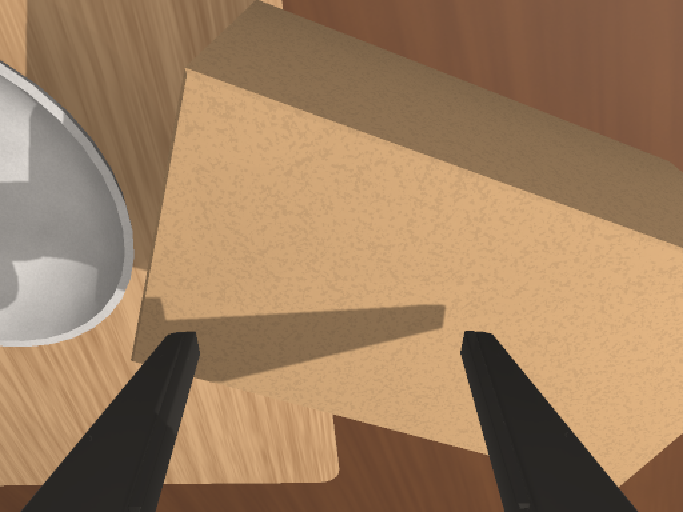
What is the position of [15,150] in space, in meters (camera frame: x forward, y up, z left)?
(0.179, 0.036, 0.112)

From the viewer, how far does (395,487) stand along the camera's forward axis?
29.2 centimetres

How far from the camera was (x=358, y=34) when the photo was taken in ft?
0.52

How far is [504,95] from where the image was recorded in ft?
0.55

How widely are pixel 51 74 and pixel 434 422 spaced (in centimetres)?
16.0

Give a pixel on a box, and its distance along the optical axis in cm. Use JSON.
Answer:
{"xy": [412, 244], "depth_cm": 10.9}

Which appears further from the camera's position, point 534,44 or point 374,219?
point 534,44

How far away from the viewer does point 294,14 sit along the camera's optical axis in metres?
0.15

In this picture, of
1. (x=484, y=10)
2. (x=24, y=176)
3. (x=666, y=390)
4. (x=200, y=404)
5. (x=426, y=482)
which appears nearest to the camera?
(x=666, y=390)

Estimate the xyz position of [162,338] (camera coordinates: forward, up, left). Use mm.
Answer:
(127, -20, 44)

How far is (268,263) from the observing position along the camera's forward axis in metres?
0.11

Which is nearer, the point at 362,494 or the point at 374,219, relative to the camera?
the point at 374,219

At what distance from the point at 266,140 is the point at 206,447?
22.5 centimetres

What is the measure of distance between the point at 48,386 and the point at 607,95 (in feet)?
0.88

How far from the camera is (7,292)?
0.20 m

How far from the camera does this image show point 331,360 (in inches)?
5.08

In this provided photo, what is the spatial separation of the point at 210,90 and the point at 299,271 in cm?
4.2

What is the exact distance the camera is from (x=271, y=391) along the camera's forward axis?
0.14 meters
